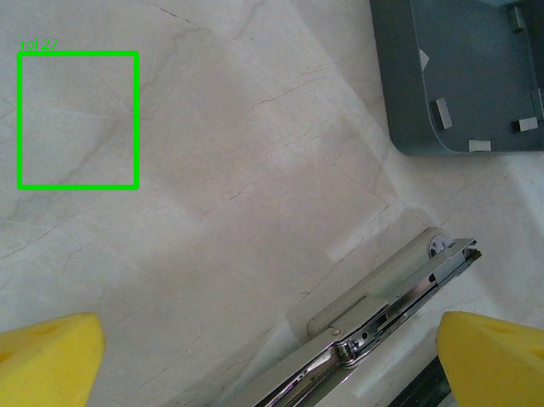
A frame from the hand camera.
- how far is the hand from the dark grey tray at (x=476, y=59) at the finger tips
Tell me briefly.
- Something like 14.7 inches.
